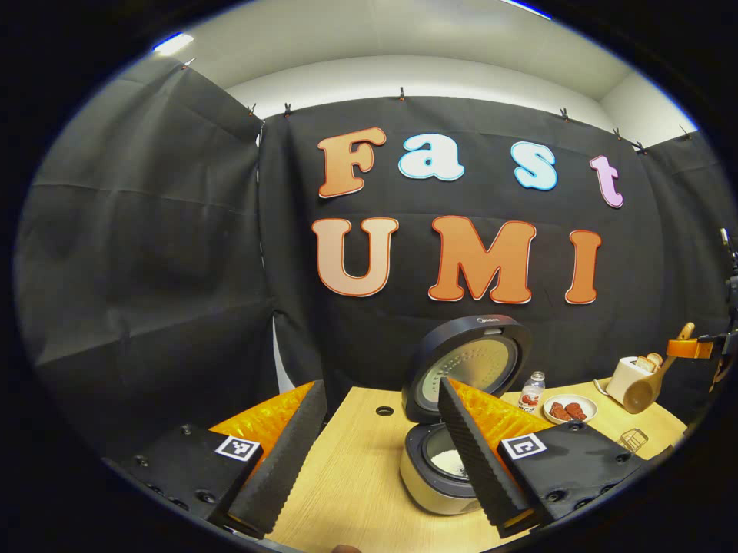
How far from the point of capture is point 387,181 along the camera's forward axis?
816 mm

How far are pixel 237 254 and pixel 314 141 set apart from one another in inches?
23.83

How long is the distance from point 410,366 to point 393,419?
423mm

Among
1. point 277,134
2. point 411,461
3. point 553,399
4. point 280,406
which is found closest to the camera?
point 280,406

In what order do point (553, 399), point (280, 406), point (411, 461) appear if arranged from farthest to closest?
point (553, 399)
point (411, 461)
point (280, 406)

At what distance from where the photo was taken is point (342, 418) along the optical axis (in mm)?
616

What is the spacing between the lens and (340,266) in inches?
34.93

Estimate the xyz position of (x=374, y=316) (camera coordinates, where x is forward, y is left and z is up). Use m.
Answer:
(0.875, -0.020, -0.165)

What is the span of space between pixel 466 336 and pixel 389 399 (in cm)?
58.3

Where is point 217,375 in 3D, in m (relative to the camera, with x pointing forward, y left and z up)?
(0.624, 0.494, -0.361)

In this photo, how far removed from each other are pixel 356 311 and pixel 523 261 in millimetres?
632

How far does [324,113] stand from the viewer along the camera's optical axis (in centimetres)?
85.3

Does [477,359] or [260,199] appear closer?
[477,359]

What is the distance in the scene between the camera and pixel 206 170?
63.0cm

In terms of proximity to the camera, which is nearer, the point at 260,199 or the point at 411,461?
the point at 411,461

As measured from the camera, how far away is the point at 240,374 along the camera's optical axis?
28.89 inches

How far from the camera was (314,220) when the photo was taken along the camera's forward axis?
0.900 metres

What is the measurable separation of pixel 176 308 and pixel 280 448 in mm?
674

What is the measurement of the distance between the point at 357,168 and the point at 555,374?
119.5 cm

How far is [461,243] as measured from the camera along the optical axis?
758mm

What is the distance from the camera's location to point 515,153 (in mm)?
692

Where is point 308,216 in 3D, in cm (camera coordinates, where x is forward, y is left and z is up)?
(90.9, 23.5, 26.6)

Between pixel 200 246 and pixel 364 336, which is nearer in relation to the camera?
pixel 200 246
